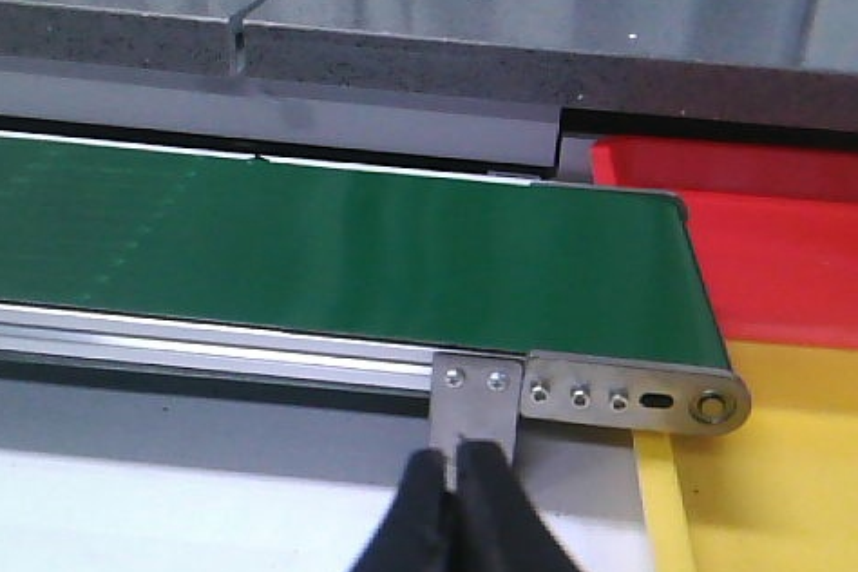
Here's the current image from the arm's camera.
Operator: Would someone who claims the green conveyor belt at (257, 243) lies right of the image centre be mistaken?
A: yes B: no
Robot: A
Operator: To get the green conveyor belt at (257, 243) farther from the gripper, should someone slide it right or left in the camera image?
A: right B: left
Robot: B
